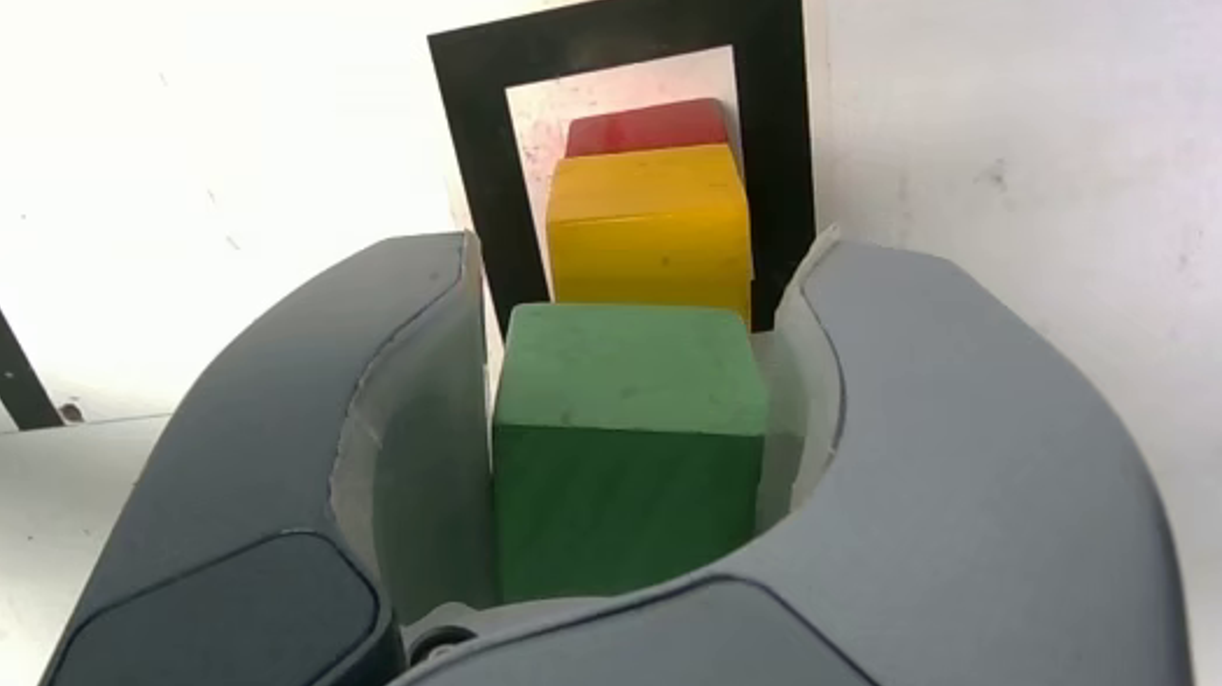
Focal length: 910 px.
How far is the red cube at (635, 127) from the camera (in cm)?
23.5
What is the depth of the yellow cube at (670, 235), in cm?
18.2
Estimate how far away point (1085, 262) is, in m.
0.253
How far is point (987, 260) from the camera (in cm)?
25.6
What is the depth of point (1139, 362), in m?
0.265
